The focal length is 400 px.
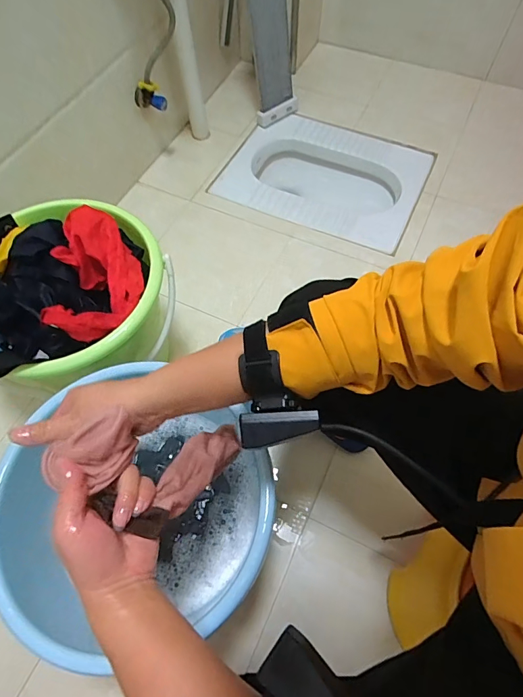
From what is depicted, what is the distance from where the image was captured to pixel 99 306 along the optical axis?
68.7cm

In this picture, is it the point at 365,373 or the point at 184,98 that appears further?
the point at 184,98

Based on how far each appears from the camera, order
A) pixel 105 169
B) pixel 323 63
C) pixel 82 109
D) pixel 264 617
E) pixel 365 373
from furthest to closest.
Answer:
1. pixel 323 63
2. pixel 105 169
3. pixel 82 109
4. pixel 264 617
5. pixel 365 373

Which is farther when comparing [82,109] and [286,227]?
[286,227]

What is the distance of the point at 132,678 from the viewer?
0.808 ft

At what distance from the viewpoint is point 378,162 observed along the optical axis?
1.143 m

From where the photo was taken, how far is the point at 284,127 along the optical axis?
3.813ft

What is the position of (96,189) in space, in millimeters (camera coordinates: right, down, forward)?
(-378, -365, 924)

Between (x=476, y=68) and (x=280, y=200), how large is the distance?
2.552 ft

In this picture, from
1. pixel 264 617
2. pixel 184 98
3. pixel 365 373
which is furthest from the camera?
pixel 184 98

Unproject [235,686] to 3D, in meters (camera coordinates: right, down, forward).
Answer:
(-0.016, 0.212, 0.252)

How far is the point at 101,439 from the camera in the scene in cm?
29.5

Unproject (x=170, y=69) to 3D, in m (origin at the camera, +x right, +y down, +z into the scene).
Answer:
(-0.223, -0.685, 0.987)

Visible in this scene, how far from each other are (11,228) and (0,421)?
0.406 meters

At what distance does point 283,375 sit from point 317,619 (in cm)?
51.8

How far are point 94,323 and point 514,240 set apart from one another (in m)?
0.512

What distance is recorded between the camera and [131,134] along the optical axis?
101.2 centimetres

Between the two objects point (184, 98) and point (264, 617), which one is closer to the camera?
point (264, 617)

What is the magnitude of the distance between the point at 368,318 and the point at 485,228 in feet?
3.097

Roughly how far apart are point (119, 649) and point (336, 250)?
2.948 ft

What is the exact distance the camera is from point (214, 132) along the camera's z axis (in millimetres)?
1176

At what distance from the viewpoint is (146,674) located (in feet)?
0.809

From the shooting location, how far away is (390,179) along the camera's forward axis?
114.8 cm
